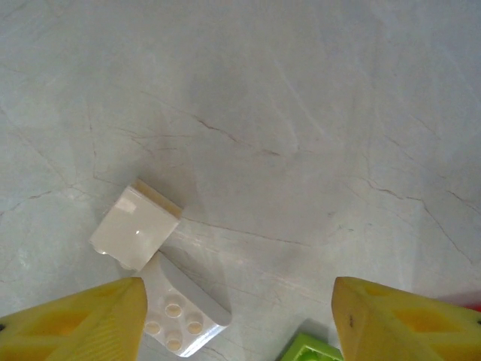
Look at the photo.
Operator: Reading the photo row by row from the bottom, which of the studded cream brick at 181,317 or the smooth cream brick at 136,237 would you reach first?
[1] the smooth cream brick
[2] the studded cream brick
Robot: [2]
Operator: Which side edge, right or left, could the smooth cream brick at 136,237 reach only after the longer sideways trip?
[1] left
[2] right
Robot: [2]
